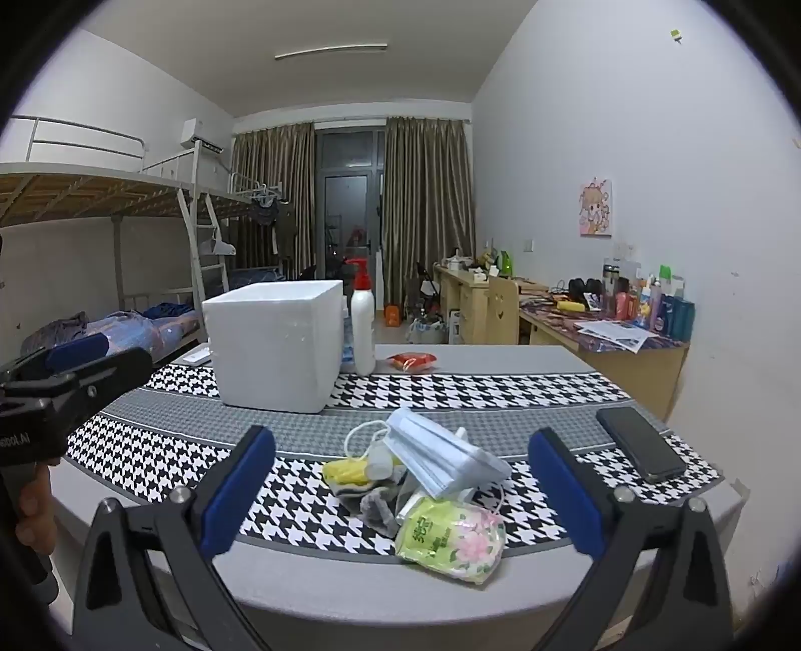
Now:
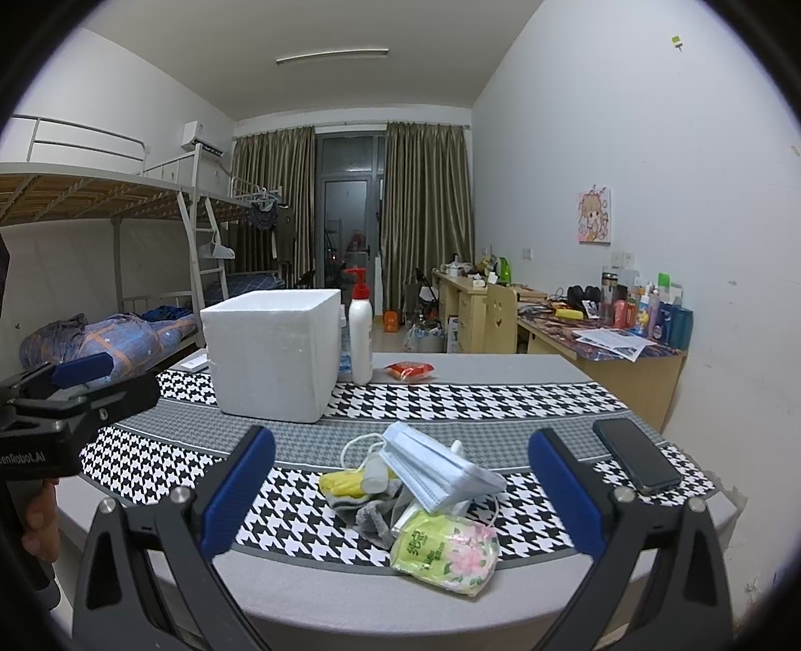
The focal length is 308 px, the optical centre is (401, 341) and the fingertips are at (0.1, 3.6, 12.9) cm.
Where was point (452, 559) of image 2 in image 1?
[459, 545]
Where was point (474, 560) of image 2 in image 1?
[480, 546]
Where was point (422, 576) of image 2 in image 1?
[428, 563]
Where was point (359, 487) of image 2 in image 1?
[363, 474]
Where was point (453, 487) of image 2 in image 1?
[458, 472]
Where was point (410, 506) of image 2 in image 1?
[415, 492]
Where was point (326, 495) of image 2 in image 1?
[330, 483]
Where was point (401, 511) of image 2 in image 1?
[406, 498]
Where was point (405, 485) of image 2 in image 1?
[410, 471]
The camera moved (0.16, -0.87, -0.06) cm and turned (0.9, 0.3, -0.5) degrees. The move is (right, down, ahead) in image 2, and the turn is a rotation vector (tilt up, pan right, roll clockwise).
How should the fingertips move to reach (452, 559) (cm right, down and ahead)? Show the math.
In image 1: (459, 545)
Lens distortion: too large to triangulate
Estimated depth: about 17.6 cm
Right of the camera: about 3.7 cm
Down from the camera: about 15.5 cm
Offset = (right, down, depth) - fingertips = (3.7, 15.5, 17.6) - (0.1, 3.6, 12.9) = (3.6, 11.9, 4.7) cm
Would the fingertips close on that exact spot? no
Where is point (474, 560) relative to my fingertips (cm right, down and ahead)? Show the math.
In image 1: (480, 546)
Lens distortion: too large to triangulate
Estimated depth: about 17.2 cm
Right of the camera: about 5.2 cm
Down from the camera: about 15.5 cm
Offset = (right, down, depth) - fingertips = (5.2, 15.5, 17.2) - (0.1, 3.6, 12.9) = (5.1, 11.9, 4.3) cm
Would the fingertips close on that exact spot? no
